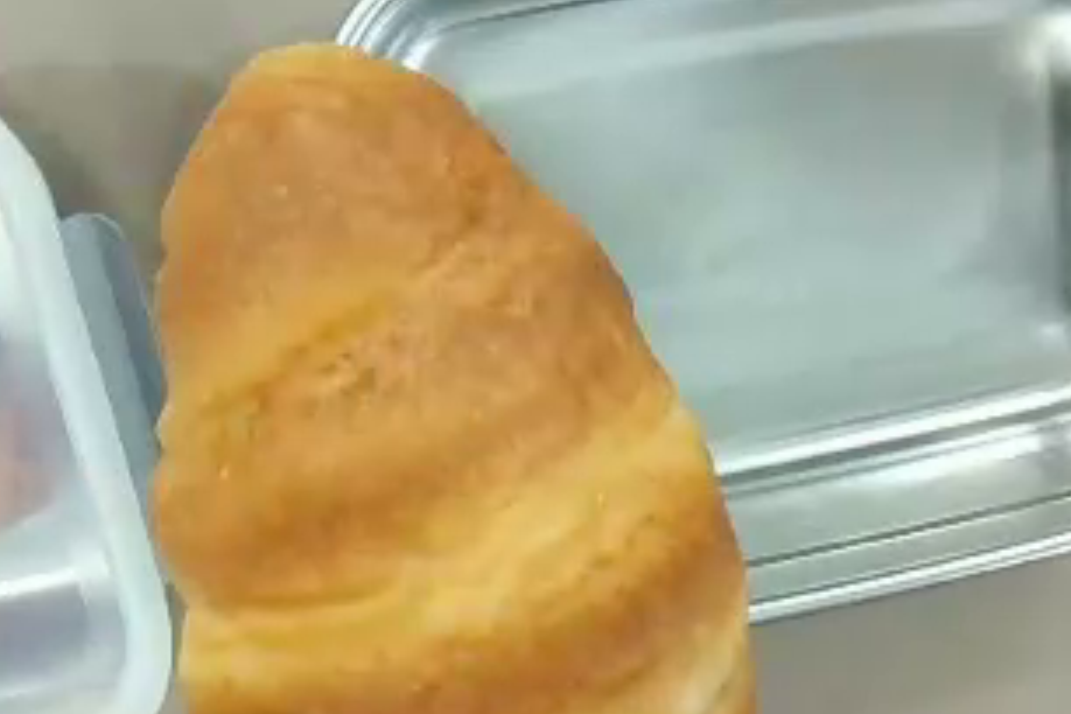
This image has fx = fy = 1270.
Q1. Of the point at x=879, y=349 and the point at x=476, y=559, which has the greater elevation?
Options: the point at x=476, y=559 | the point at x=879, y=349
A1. the point at x=476, y=559

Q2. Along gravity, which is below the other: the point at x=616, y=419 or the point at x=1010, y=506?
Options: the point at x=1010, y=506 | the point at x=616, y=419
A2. the point at x=1010, y=506

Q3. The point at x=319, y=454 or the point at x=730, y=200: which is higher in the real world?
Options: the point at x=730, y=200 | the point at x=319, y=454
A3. the point at x=319, y=454

